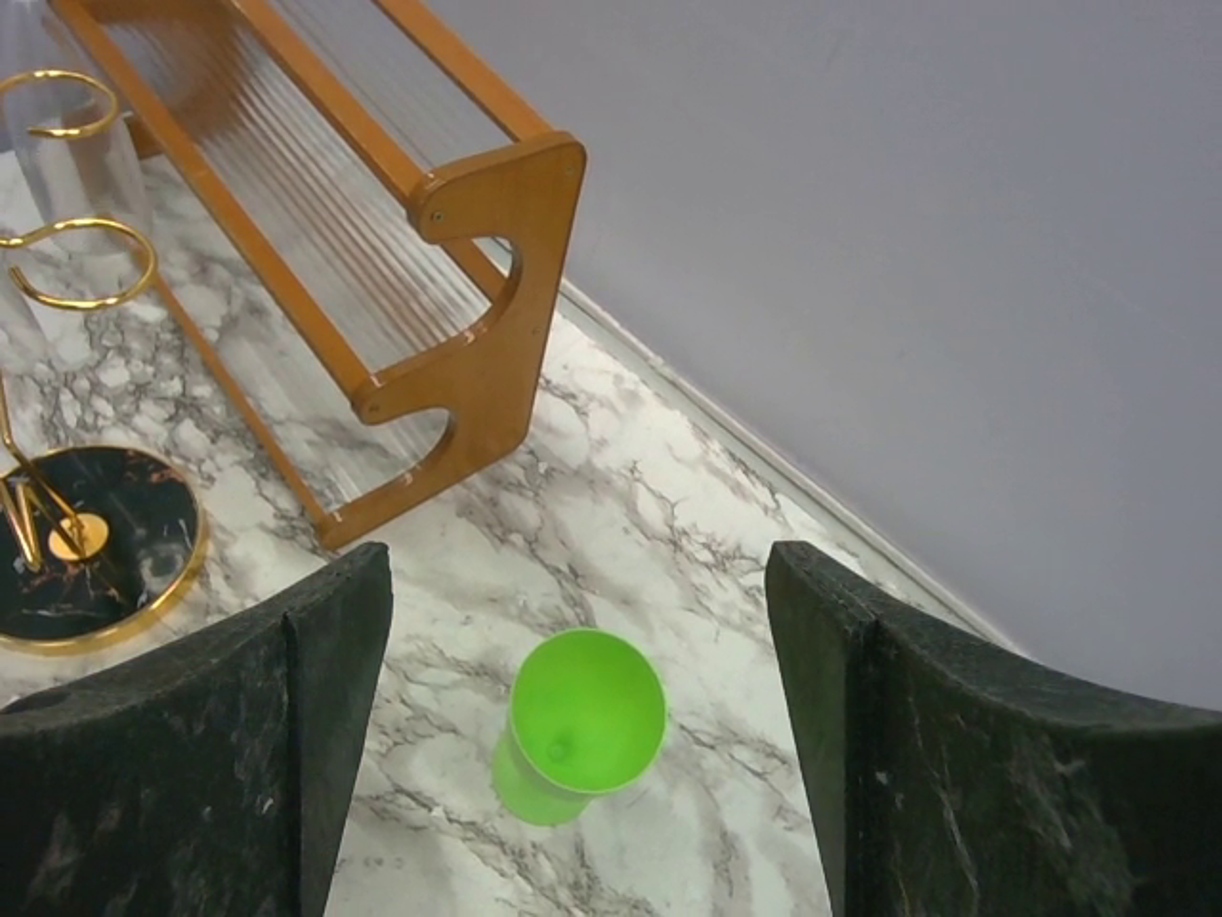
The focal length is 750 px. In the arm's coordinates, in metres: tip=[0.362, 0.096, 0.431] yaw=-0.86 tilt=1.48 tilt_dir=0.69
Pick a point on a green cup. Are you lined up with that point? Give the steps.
Green cup: at (587, 702)
Going straight down, the gripper lands at: (456, 844)
Gap right in the image ≈ 0.066 m
Gap up in the image ≈ 0.067 m
Image right, in the arm's axes = (cos(yaw), sin(yaw)) = (cos(-0.86), sin(-0.86)) = (0.652, -0.758)
Image up, in the arm's axes = (-sin(yaw), cos(yaw)) = (0.758, 0.652)
Move = gap right × image right + gap up × image up = 0.066 × (0.652, -0.758) + 0.067 × (0.758, 0.652) = (0.094, -0.006) m
Goal = tip + move = (0.362, 0.096) + (0.094, -0.006) = (0.456, 0.090) m
Distance to move = √(0.094² + (-0.006)²) = 0.094 m
Lined up (within 0.02 m)? 0.094 ≥ 0.02, so no
